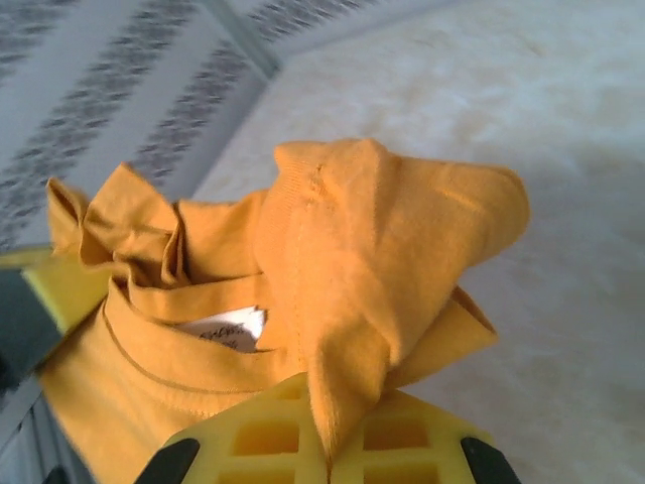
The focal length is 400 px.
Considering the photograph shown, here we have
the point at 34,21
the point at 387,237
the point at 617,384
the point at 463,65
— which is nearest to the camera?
the point at 387,237

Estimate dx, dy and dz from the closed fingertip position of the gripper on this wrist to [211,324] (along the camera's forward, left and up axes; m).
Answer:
(0.051, 0.041, 0.007)

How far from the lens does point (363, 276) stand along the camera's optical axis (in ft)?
0.215

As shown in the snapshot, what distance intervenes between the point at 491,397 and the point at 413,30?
487 millimetres

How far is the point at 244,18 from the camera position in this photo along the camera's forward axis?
0.753 metres

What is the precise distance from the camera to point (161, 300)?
0.149m

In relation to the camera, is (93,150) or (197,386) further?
(93,150)

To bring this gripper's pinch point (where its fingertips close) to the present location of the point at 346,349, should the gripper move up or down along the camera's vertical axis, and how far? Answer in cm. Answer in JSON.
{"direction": "up", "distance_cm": 1.9}

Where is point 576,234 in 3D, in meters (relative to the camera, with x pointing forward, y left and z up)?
(0.262, -0.170, 0.008)

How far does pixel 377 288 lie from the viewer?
6.4 cm

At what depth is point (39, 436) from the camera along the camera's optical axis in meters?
0.586

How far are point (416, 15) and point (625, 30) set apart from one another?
0.970 ft

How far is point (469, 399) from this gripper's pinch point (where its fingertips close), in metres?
0.192

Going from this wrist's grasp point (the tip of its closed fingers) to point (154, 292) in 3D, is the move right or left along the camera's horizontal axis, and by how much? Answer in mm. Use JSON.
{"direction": "left", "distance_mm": 65}

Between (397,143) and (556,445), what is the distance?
31.3 centimetres

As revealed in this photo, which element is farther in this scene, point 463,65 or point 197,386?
point 463,65

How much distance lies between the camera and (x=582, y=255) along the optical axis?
25.3cm

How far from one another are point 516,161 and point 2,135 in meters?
0.687

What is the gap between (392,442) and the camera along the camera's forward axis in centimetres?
7.1

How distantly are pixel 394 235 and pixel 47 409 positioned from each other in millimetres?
748

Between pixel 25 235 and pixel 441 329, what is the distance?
72.9 centimetres

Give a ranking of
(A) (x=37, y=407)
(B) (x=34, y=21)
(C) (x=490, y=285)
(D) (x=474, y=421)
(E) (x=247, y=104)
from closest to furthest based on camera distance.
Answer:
(D) (x=474, y=421), (C) (x=490, y=285), (B) (x=34, y=21), (A) (x=37, y=407), (E) (x=247, y=104)

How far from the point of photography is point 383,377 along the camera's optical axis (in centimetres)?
6.5

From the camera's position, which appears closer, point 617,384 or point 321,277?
point 321,277

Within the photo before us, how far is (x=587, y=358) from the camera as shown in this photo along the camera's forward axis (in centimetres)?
22.3

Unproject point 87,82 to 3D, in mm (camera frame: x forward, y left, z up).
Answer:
(636, 382, 266)

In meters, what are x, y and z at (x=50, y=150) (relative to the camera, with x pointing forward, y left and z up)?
(0.619, 0.429, 0.151)
